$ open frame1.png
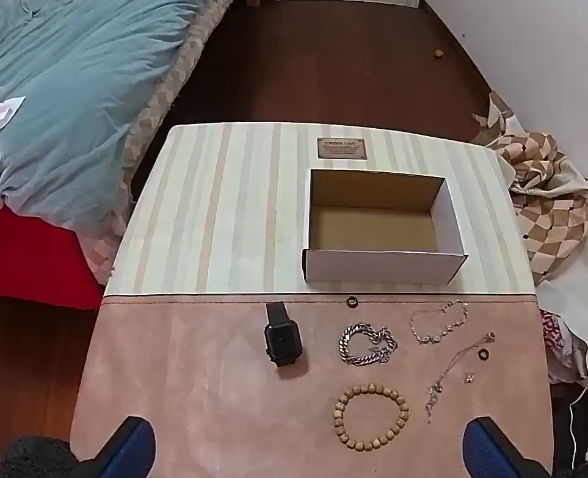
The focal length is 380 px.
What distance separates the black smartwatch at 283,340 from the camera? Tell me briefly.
It's roughly 35.8 cm from the lens.

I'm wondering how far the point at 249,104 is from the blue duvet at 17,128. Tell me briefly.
The distance is about 105.2 cm.

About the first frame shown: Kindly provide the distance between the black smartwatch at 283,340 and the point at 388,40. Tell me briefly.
Just about 192.4 cm.

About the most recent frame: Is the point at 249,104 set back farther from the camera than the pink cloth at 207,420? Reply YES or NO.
YES

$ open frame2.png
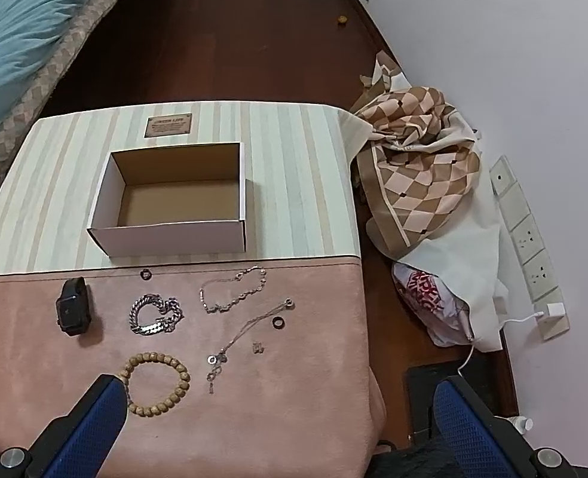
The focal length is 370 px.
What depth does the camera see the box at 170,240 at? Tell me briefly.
Roughly 40.8 cm from the viewpoint.

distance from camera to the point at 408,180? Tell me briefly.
87.1 cm.

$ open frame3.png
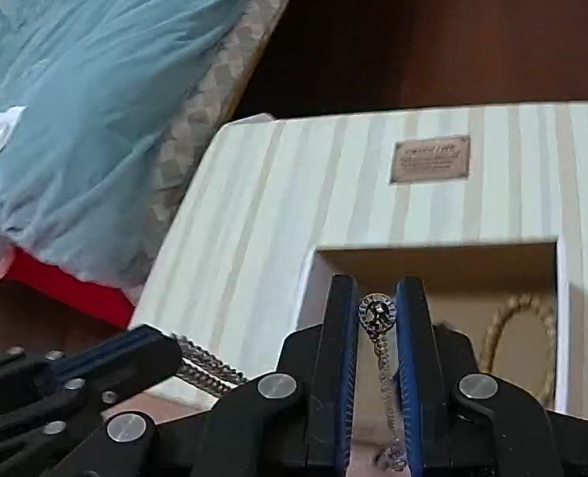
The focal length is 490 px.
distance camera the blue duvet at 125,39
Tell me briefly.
About 61.1 cm.

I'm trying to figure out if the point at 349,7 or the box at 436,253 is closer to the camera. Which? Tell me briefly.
That's the box at 436,253.

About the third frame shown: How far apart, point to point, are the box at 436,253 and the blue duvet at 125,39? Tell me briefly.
Looks like 52.1 cm.

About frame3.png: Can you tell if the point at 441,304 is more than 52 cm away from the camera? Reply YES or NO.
NO

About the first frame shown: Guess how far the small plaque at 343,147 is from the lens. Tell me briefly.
Looks like 58.2 cm.

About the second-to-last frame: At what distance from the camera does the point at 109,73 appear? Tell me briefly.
That's 134.4 cm.

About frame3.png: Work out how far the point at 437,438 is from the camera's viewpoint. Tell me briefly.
The point at 437,438 sits about 7.2 cm away.

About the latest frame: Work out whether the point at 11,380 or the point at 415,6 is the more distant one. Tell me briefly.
It would be the point at 415,6.

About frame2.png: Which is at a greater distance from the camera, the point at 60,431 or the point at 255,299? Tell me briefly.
The more distant is the point at 255,299.

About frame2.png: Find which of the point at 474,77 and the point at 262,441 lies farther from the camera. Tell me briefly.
I think the point at 474,77.

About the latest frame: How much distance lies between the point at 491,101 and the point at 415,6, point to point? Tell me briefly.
Approximately 47.0 cm.

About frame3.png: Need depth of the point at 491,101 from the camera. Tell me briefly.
Estimated at 98.2 cm.

